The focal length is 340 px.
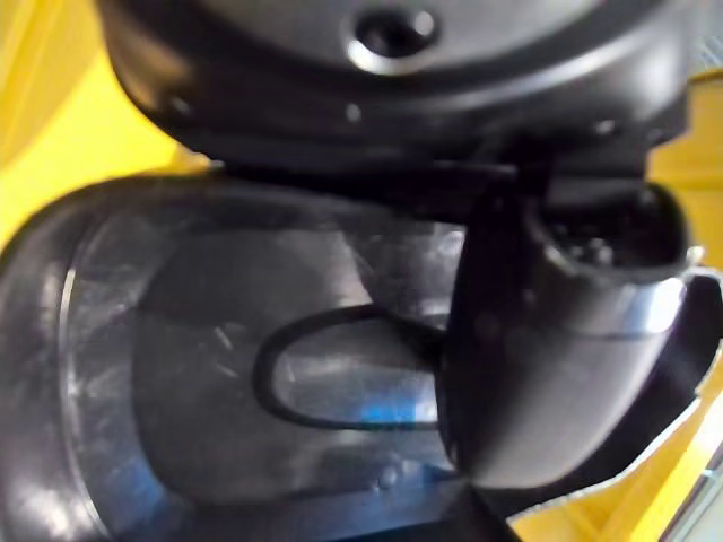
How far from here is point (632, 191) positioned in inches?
2.15

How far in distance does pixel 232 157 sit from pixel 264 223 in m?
0.02

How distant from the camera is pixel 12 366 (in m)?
0.06

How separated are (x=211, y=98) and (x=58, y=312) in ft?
0.18

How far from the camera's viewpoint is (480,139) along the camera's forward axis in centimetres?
5.8

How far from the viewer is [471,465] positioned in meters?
0.08

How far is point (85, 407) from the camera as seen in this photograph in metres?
0.09

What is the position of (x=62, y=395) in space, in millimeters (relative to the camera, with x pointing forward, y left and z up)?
(71, 67, -23)

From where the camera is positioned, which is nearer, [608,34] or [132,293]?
[608,34]

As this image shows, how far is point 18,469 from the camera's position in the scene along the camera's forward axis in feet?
0.20

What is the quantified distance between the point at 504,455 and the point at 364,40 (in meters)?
0.08

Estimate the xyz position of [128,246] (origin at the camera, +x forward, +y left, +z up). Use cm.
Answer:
(7.0, 5.2, 0.9)

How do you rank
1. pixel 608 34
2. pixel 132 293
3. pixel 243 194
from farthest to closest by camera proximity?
pixel 132 293 → pixel 243 194 → pixel 608 34

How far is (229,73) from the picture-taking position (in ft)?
0.16

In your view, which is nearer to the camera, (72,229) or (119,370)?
(72,229)

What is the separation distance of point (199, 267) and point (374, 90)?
0.06 m

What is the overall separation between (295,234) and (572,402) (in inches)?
2.57

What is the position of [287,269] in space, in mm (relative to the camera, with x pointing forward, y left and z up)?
(82, 22, 5)

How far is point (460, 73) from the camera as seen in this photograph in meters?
0.05

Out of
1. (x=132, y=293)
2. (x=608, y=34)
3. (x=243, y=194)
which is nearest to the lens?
(x=608, y=34)

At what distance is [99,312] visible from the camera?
86 mm

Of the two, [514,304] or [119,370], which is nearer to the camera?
[514,304]
